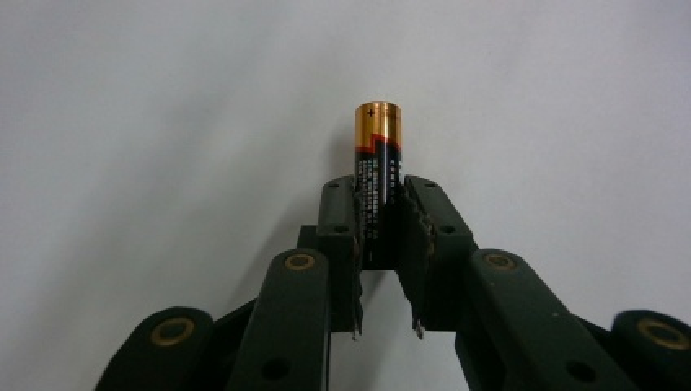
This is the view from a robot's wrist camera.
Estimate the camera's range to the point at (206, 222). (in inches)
approx. 4.7 inches
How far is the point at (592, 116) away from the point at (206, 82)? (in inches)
approx. 5.7 inches
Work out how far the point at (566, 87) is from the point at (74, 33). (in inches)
approx. 7.3 inches
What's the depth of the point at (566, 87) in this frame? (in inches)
approx. 5.3 inches
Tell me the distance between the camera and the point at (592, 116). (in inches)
approx. 5.2 inches
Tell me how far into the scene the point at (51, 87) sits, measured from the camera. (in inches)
approx. 4.9 inches
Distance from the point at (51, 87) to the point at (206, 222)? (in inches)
approx. 3.0 inches
